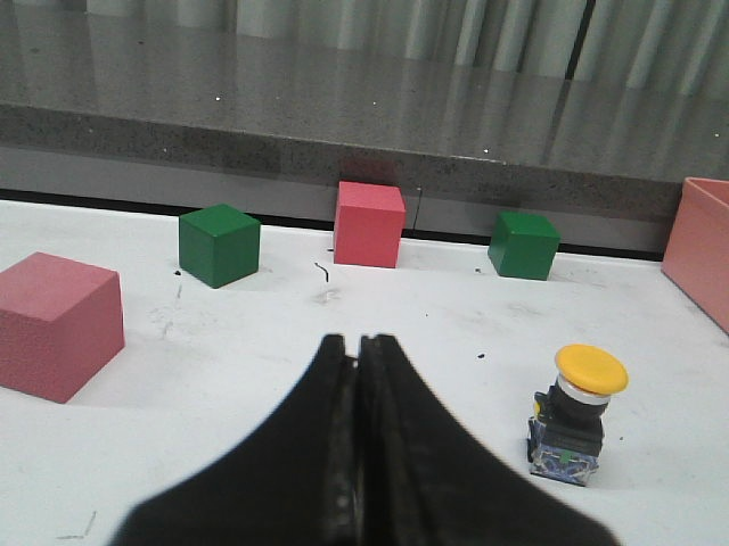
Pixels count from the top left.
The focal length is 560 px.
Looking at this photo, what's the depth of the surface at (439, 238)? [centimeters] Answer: Roughly 60 cm from the viewpoint.
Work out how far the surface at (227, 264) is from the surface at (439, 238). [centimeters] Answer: I get 24 cm.
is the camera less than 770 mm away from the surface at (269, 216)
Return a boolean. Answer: True
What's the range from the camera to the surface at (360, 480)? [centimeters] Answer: Its depth is about 9 cm.
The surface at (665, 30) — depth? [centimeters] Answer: About 114 cm.
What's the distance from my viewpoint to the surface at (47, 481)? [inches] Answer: Depth: 11 in.
